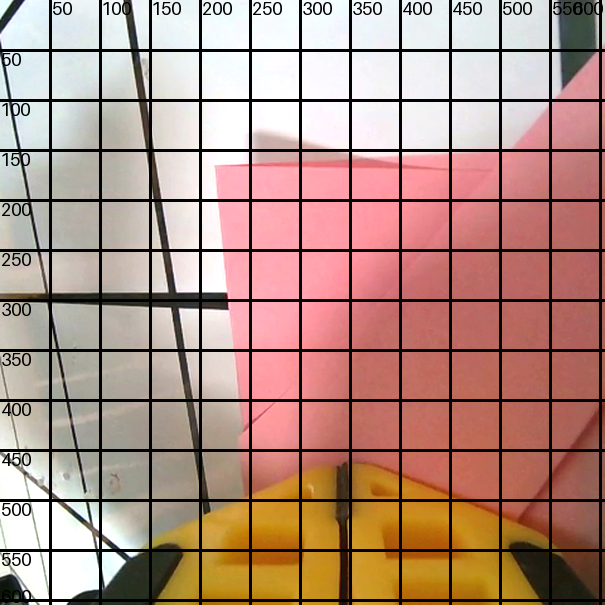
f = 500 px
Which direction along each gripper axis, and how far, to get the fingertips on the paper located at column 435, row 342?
13 millimetres to the right, 35 millimetres up and 4 millimetres back
